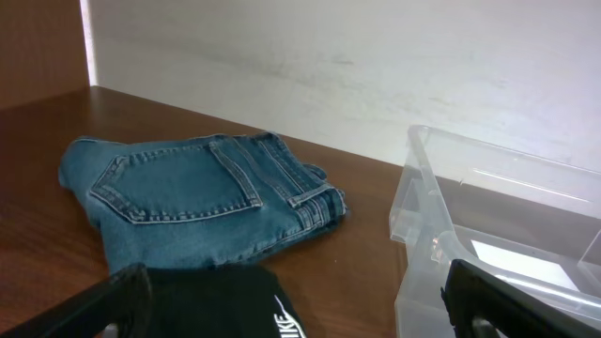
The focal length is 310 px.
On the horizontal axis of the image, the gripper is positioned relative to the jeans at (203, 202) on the right.
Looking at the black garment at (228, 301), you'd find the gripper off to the right in this shot.
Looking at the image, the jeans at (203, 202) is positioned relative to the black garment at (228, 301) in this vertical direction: up.
